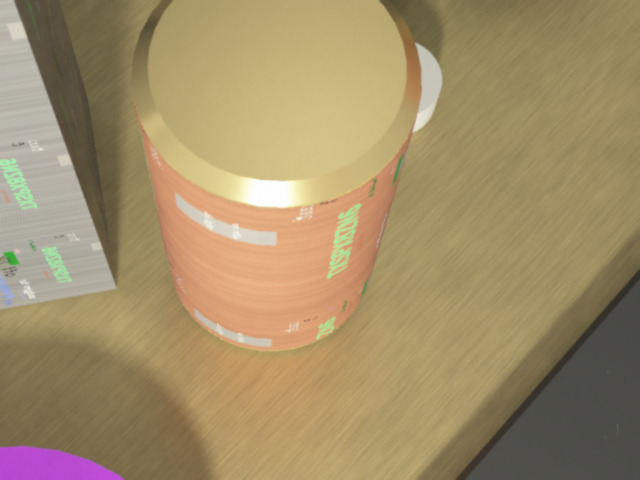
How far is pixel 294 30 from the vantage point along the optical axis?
251 millimetres

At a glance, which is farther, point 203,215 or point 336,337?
point 336,337

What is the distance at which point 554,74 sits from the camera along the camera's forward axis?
1.286 ft

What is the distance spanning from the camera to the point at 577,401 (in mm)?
336

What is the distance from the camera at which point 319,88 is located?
0.246 m

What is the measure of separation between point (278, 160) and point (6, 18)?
6.4cm

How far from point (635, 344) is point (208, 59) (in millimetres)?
173

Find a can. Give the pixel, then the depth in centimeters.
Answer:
(274, 155), 23.9 centimeters

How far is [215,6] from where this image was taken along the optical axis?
25.2 centimetres

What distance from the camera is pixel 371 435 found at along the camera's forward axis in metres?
0.341

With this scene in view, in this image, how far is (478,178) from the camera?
0.375 metres

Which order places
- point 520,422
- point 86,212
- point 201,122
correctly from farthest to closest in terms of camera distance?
point 520,422, point 86,212, point 201,122

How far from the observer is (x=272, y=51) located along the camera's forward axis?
0.816ft

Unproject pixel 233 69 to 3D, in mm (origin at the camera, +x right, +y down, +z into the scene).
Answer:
(-19, -38, 246)

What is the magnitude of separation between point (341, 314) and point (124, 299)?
71 mm

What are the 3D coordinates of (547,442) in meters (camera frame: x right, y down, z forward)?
(0.068, 0.061, 0.331)

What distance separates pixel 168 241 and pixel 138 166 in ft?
0.244

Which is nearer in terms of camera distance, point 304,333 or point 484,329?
point 304,333
